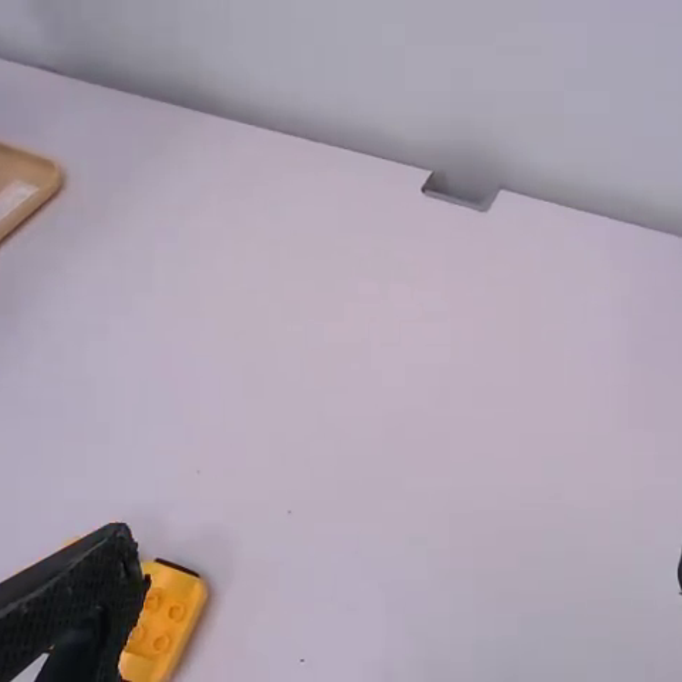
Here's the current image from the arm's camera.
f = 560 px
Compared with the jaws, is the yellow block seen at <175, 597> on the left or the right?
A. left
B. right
A
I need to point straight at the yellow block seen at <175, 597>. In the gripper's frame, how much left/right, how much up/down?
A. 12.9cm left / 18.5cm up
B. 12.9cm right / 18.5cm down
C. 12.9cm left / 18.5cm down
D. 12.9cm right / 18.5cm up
C
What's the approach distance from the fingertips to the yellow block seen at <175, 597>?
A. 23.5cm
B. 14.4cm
B
